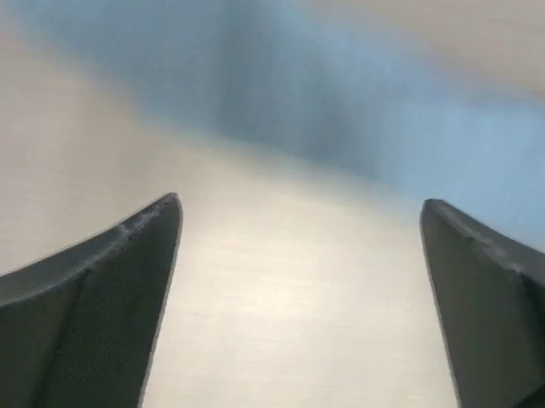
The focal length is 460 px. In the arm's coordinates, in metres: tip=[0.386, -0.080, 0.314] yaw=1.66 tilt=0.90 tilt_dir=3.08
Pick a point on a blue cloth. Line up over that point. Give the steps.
Blue cloth: at (218, 46)
Spot straight below the gripper: (252, 167)
Error right in the image: about -0.032 m
Error up in the image: about 0.115 m
Image right, in the arm's axes = (cos(yaw), sin(yaw)) = (cos(1.66), sin(1.66)) = (-0.089, 0.996)
Image up, in the arm's axes = (-sin(yaw), cos(yaw)) = (-0.996, -0.089)
Move = error right * image right + error up * image up = -0.032 * (-0.089, 0.996) + 0.115 * (-0.996, -0.089) = (-0.112, -0.042) m
Goal = tip + move = (0.386, -0.080) + (-0.112, -0.042) = (0.274, -0.122) m
Distance to move = sqrt((-0.112)^2 + (-0.042)^2) = 0.120 m
Lined up to begin with (within 0.02 m)? 0.120 >= 0.02, so no
